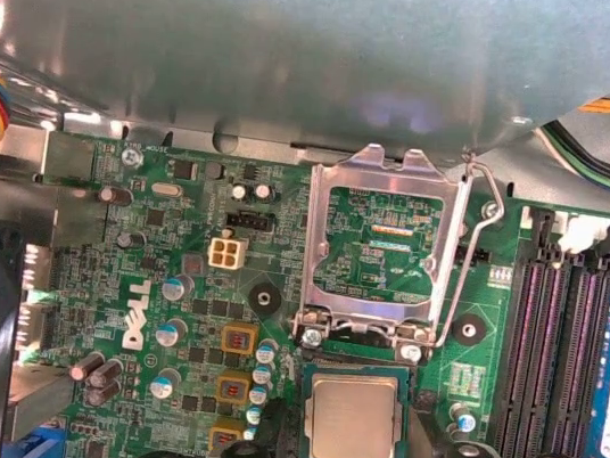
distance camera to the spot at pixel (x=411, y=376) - 6.1 inches
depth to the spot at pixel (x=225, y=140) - 7.0 inches
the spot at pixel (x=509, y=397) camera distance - 6.1 inches
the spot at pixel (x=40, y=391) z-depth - 5.9 inches
